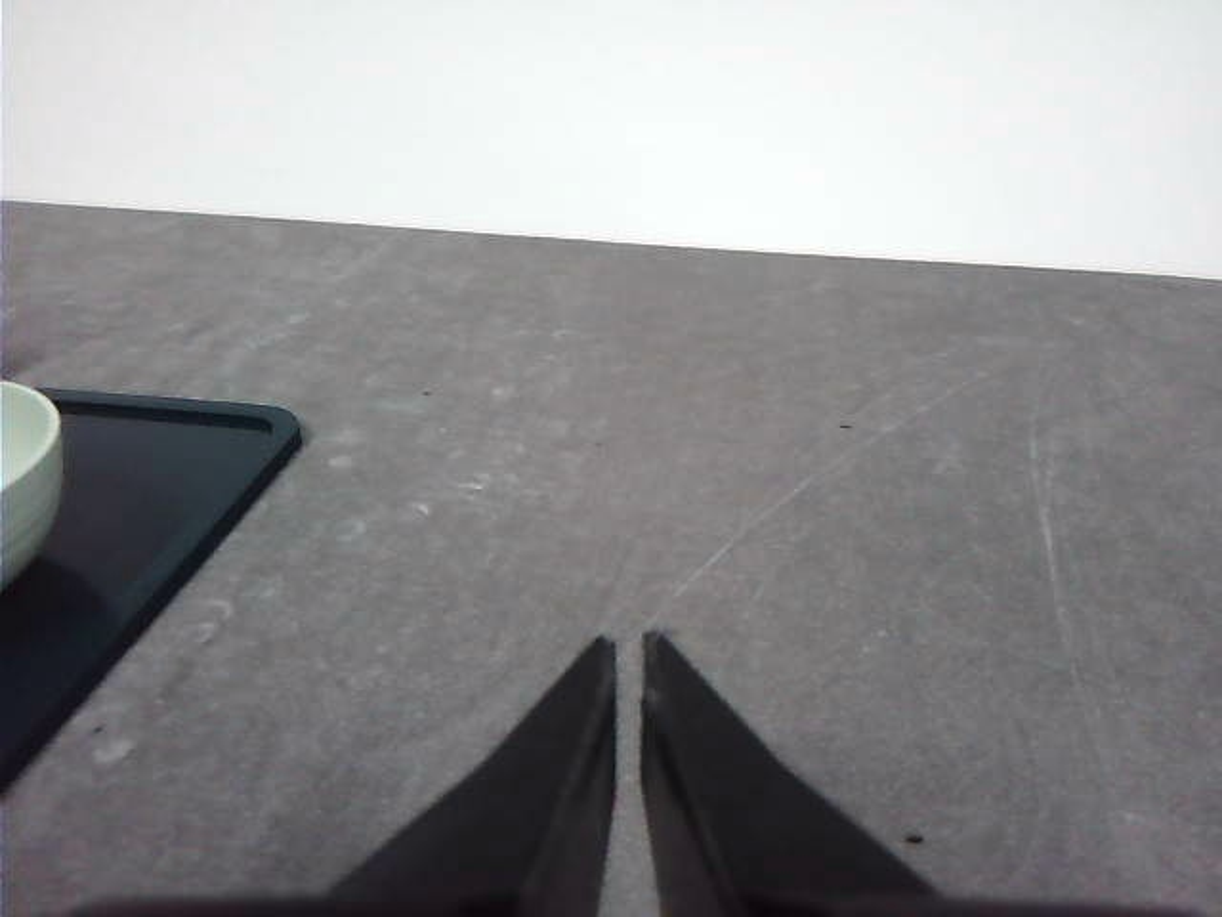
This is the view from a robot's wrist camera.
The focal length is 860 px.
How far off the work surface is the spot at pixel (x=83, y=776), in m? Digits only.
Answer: 0.000
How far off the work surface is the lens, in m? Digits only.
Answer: 0.219
